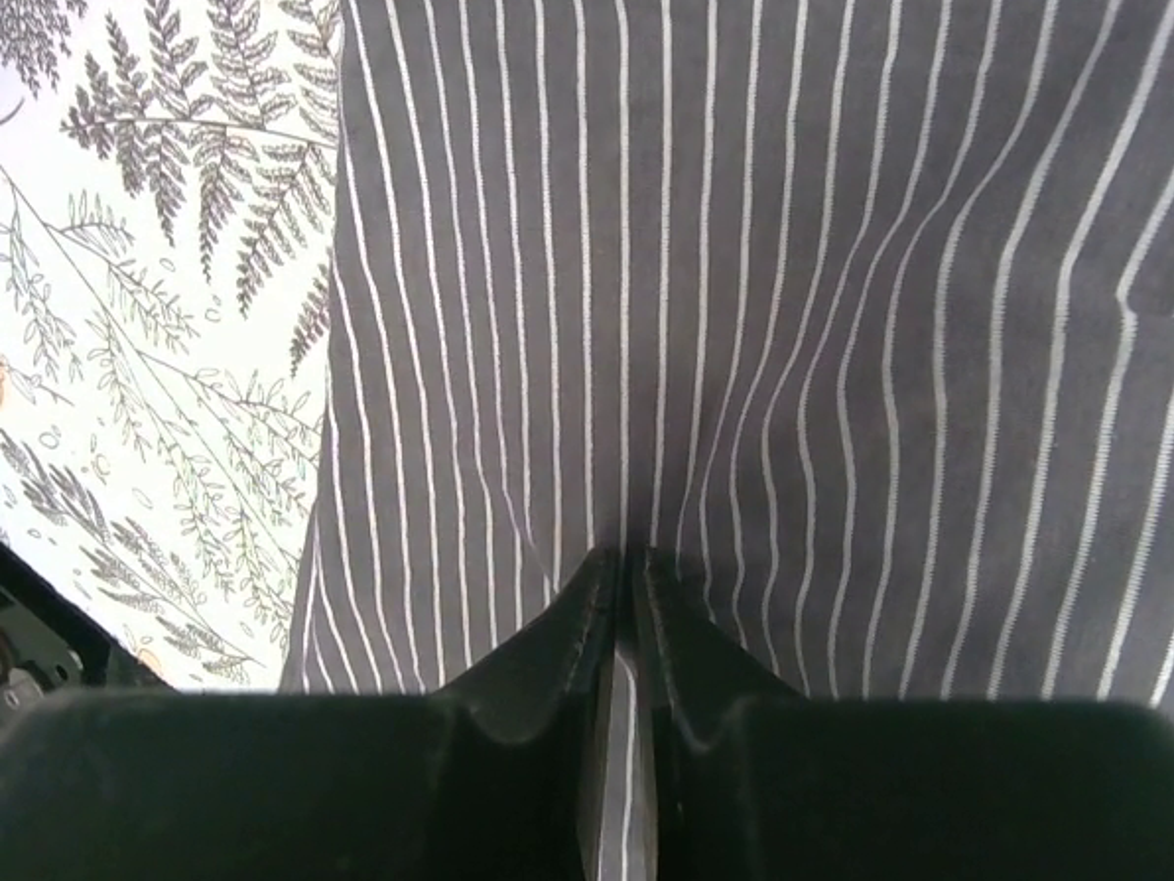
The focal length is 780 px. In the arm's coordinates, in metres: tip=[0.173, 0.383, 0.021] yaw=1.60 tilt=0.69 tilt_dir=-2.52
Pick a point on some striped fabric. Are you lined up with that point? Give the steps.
Striped fabric: at (847, 296)
Going straight down, the gripper lands at: (625, 566)
Gap right in the picture ~ 0.037 m
Gap up in the picture ~ 0.052 m
Picture right, in the arm's axes = (cos(yaw), sin(yaw)) = (cos(1.60), sin(1.60)) = (-0.029, 1.000)
Picture up, in the arm's axes = (-sin(yaw), cos(yaw)) = (-1.000, -0.029)
Move = gap right * picture right + gap up * picture up = 0.037 * (-0.029, 1.000) + 0.052 * (-1.000, -0.029) = (-0.053, 0.035) m
Target = tip + move = (0.173, 0.383) + (-0.053, 0.035) = (0.120, 0.418) m
Length of the move = sqrt((-0.053)**2 + 0.035**2) = 0.064 m
Lined up (within 0.02 m)? 0.064 >= 0.02, so no
